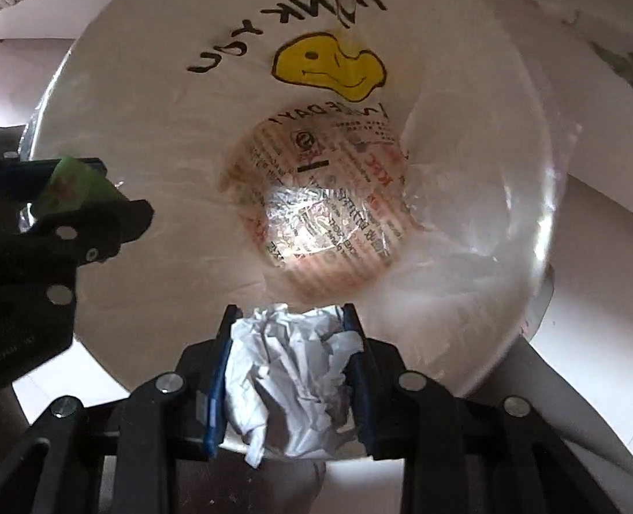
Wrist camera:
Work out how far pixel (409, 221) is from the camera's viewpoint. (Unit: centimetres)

Close to 36.9cm.

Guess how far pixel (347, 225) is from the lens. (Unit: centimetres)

39.5cm from the camera.

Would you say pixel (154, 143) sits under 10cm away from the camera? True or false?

False.

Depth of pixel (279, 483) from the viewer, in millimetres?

About 328mm from the camera.

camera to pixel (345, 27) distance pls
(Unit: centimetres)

It's 19.3cm away.

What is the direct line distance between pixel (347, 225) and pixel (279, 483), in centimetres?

The distance is about 30.0cm.

